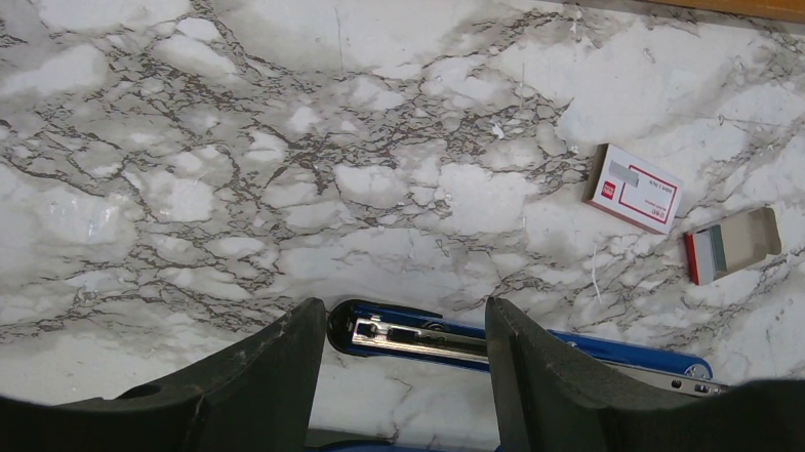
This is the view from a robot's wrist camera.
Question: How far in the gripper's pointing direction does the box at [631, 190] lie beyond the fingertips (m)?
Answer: 0.133 m

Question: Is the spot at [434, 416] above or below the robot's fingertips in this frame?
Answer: below

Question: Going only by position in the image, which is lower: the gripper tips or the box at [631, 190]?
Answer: the gripper tips

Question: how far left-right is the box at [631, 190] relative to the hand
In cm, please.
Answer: 14.0 cm right

